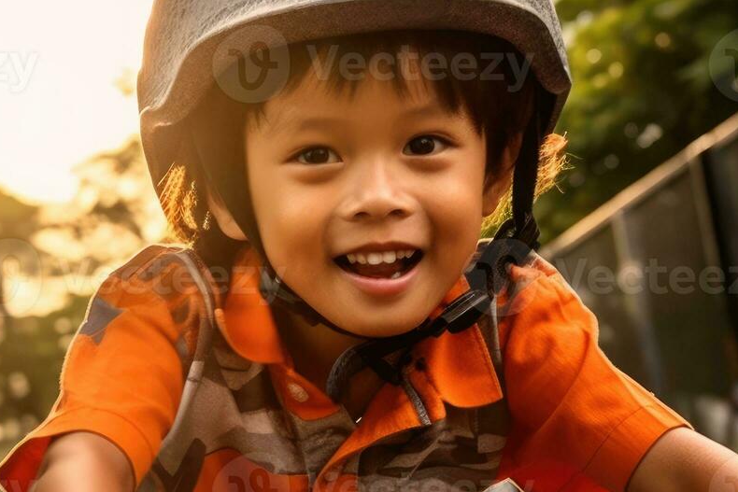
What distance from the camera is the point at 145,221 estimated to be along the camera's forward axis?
7.79m

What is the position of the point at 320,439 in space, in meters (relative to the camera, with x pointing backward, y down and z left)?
(-2.48, 0.31, 0.08)

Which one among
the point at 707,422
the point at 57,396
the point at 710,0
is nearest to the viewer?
the point at 57,396

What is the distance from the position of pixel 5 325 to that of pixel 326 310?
22.8 meters

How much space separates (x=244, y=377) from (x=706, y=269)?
283 inches

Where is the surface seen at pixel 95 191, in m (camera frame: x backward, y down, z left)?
(-9.27, -0.32, 1.62)

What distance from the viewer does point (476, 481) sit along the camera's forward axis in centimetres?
259

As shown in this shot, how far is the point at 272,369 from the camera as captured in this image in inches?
99.8

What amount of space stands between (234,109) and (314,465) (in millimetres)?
620

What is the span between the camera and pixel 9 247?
1908cm

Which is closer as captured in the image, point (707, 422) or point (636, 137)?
point (707, 422)

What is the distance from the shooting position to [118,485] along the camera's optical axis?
2189 mm

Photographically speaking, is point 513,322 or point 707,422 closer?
point 513,322

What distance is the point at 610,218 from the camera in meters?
10.7

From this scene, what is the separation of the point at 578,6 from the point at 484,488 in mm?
11760

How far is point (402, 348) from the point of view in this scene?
2479mm

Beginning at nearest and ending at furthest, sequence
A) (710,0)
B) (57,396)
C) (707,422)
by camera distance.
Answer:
(57,396), (707,422), (710,0)

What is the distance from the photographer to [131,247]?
8708 mm

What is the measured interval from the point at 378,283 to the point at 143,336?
1.29 ft

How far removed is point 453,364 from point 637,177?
471 inches

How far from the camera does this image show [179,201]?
2950 mm

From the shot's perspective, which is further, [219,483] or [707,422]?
[707,422]

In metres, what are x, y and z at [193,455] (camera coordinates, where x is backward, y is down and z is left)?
(-2.45, 0.33, 0.28)
